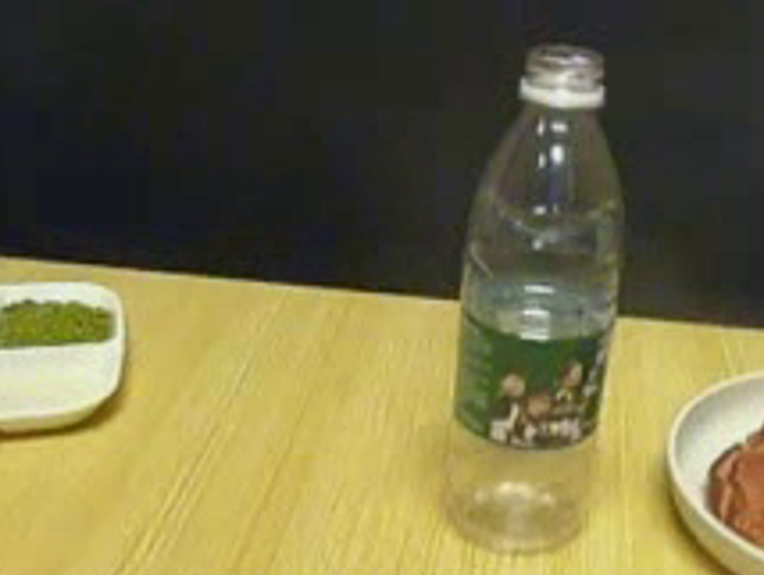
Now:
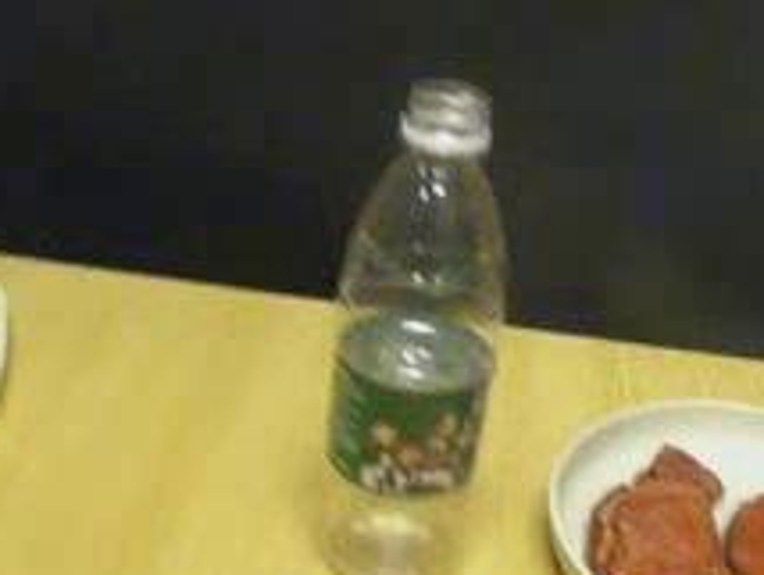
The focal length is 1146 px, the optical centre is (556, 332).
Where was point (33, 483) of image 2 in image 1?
[157, 465]
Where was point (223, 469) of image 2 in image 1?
[346, 444]
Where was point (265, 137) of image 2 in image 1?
[363, 147]
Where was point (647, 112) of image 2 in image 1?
[733, 102]
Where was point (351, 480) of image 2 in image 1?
[480, 437]
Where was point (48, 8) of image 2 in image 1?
[145, 27]
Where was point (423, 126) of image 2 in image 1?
[541, 85]
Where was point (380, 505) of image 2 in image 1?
[506, 466]
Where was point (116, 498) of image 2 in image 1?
[244, 475]
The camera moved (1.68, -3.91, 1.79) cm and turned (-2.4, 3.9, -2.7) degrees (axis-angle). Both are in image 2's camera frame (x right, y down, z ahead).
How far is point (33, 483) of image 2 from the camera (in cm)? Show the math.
In image 1: (157, 465)
Lens distortion: too large to triangulate
Estimated depth ~ 48.9 cm
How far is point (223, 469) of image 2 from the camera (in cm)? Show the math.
In image 1: (346, 444)
Lens distortion: too large to triangulate
Estimated depth ~ 52.6 cm
